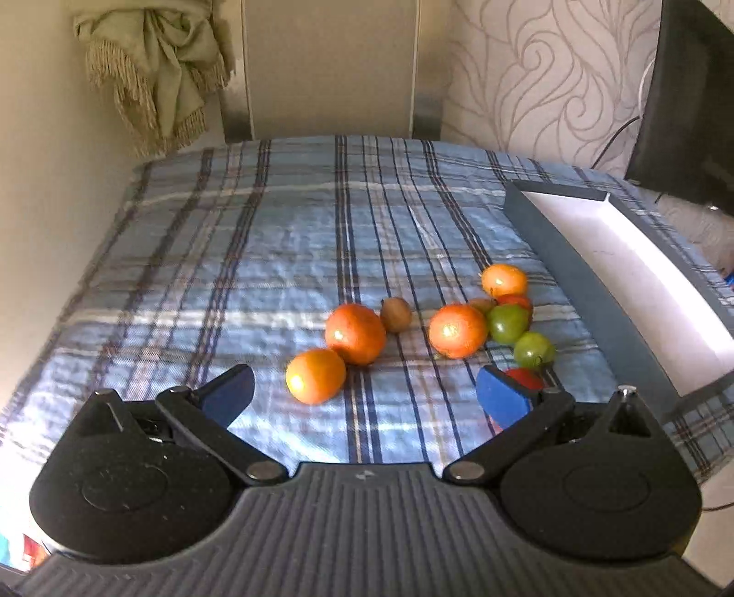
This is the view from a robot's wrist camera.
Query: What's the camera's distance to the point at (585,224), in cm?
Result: 37.3cm
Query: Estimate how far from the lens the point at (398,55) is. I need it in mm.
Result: 478mm
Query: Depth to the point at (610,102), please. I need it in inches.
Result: 21.3in
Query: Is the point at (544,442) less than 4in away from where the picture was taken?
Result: Yes
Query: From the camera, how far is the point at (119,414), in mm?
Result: 69mm
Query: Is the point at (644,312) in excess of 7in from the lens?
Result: Yes
